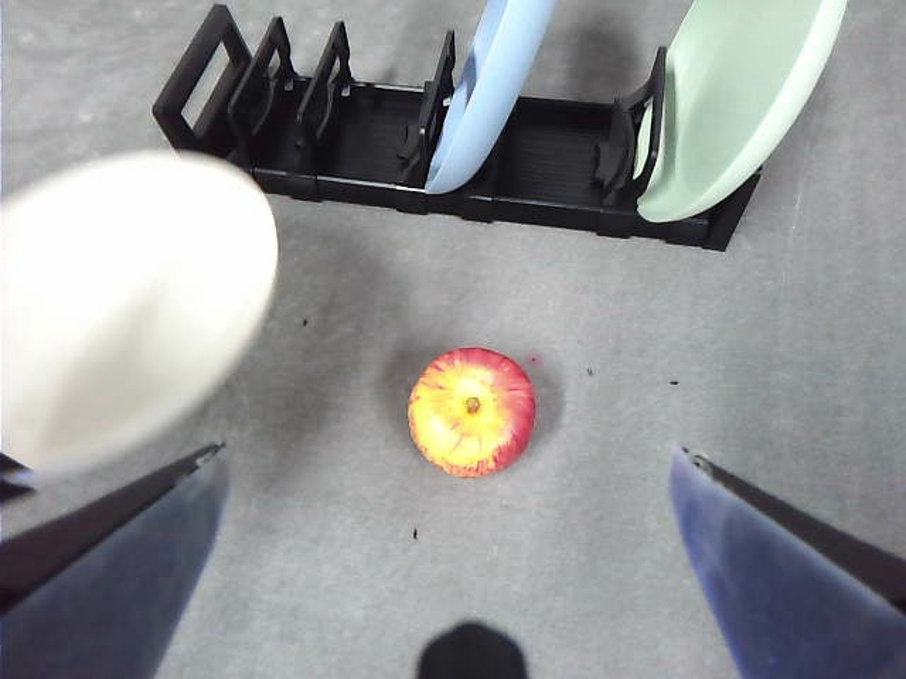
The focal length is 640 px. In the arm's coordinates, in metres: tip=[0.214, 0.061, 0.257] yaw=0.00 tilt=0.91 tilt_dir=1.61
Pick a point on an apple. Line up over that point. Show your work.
Apple: pixel (473, 410)
Where the gripper would land: (480, 622)
Offset right in the picture ≈ -0.003 m
Offset up in the picture ≈ 0.095 m
Picture right, in the arm's axes = (cos(yaw), sin(yaw)) = (cos(0.00), sin(0.00)) = (1.000, 0.000)
Picture up, in the arm's axes = (-sin(yaw), cos(yaw)) = (0.000, 1.000)
Move = offset right * picture right + offset up * picture up = -0.003 * (1.000, 0.000) + 0.095 * (0.000, 1.000) = (-0.003, 0.095) m
Goal = tip + move = (0.214, 0.061) + (-0.003, 0.095) = (0.211, 0.156) m
Length of the move = sqrt((-0.003)^2 + 0.095^2) = 0.095 m
Lined up before moving (within 0.02 m)? 0.095 >= 0.02, so no
